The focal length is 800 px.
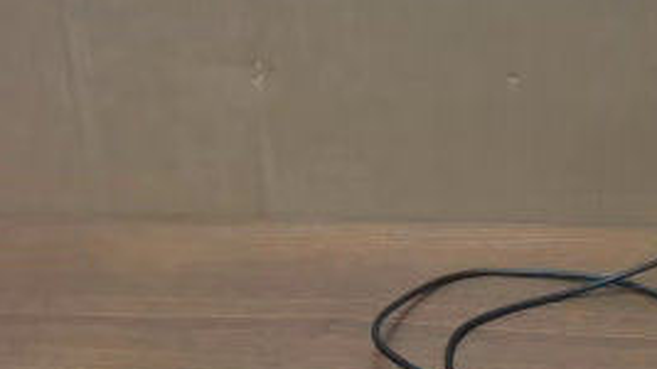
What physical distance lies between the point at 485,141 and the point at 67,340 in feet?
1.069

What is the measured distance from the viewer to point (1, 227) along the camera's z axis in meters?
0.672

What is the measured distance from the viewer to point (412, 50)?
0.595 meters

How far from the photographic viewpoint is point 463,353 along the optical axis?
455 millimetres

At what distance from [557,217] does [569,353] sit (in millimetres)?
186

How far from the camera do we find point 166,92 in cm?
64.2

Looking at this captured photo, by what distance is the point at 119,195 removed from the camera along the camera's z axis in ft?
2.231

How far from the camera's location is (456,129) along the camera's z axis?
0.607m

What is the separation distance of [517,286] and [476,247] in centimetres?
6.8

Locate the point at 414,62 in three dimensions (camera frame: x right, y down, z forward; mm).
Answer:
(65, -89, 597)

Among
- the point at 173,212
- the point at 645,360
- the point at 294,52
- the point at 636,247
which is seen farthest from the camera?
the point at 173,212

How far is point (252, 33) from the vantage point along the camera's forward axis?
0.614 meters

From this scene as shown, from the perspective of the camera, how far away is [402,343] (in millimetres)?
469

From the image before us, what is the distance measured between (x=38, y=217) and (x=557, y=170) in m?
0.428

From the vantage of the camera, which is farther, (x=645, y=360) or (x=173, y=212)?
(x=173, y=212)

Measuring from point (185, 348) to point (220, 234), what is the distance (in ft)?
0.544

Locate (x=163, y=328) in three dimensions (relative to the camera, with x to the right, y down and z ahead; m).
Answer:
(-0.102, 0.091, 0.504)

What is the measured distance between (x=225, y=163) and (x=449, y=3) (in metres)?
0.216

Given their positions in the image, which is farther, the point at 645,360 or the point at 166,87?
the point at 166,87

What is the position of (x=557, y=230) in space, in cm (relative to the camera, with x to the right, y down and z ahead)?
(17.8, 3.5, 60.5)

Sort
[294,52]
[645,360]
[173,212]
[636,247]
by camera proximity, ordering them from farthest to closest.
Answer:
[173,212], [294,52], [636,247], [645,360]

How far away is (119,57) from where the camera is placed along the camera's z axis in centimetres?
64.0
